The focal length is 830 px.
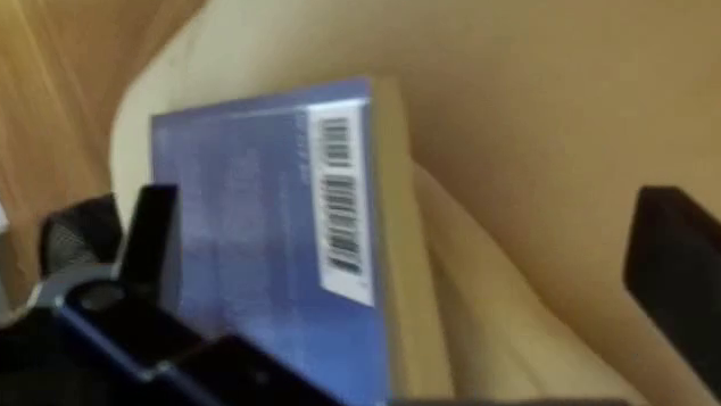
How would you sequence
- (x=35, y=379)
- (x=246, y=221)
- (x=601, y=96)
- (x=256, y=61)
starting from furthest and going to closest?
(x=256, y=61) > (x=246, y=221) > (x=601, y=96) > (x=35, y=379)

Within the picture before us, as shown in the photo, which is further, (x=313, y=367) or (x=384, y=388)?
(x=313, y=367)

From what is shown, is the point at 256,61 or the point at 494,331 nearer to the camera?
the point at 494,331

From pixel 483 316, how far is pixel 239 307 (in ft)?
0.349

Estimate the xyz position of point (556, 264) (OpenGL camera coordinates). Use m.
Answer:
(0.052, -0.016, -0.237)

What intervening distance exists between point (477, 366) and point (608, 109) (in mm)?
77

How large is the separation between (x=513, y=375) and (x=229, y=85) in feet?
0.594

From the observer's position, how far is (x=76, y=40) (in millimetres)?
2027

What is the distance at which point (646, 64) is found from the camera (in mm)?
229

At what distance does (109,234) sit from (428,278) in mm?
806

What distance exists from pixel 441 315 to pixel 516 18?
3.42 inches

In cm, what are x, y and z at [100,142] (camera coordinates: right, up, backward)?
(-67.5, 15.4, -209.8)

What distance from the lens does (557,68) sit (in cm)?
23.9

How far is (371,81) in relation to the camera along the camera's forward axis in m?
0.203

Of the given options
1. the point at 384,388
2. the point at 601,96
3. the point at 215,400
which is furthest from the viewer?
the point at 601,96

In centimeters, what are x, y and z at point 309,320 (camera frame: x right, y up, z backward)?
(-1.5, -3.4, -24.6)

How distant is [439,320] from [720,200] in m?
0.076

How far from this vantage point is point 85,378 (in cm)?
11.1

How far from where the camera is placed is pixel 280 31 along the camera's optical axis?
1.003 ft

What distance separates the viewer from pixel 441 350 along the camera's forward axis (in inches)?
8.36

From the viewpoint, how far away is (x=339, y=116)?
21.7 cm

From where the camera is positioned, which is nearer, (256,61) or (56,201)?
(256,61)

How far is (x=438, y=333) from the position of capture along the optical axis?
0.212 m
